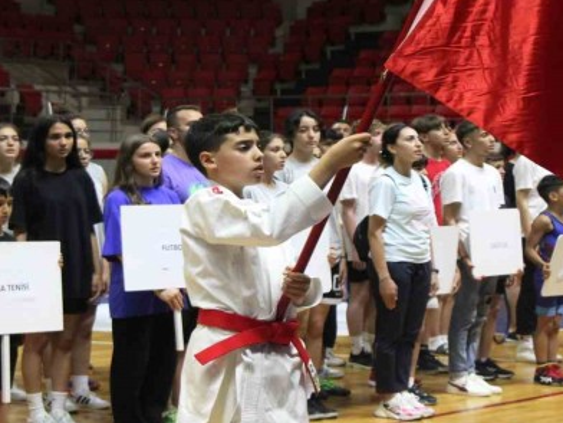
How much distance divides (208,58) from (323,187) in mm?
19246

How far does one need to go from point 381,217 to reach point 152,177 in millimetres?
1393

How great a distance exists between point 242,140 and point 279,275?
1.49 ft

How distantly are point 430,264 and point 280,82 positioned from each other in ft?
49.3

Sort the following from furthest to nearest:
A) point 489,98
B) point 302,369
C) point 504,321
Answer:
1. point 504,321
2. point 302,369
3. point 489,98

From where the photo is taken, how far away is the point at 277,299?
4119 millimetres

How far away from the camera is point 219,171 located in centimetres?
428

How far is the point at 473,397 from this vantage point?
8523mm

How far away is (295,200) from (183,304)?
334 cm

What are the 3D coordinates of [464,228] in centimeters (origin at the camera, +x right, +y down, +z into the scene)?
(118, 11, 873)

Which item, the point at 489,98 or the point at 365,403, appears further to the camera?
the point at 365,403

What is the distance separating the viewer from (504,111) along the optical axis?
3.50m

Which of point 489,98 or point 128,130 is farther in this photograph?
point 128,130

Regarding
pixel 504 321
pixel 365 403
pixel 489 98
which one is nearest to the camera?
pixel 489 98

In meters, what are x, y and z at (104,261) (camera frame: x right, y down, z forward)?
(-1.02, 0.28, 7.69)

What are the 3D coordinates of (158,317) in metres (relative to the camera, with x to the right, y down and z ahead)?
(-0.64, 0.55, 7.02)

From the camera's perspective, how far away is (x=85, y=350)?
790 cm

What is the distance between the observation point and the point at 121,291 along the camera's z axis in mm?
6845

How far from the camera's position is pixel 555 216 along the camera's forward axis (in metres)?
9.38

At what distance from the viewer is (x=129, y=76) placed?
2184 centimetres

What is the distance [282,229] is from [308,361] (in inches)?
24.9

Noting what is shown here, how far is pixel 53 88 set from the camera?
21038 millimetres

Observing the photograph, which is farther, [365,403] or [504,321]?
[504,321]
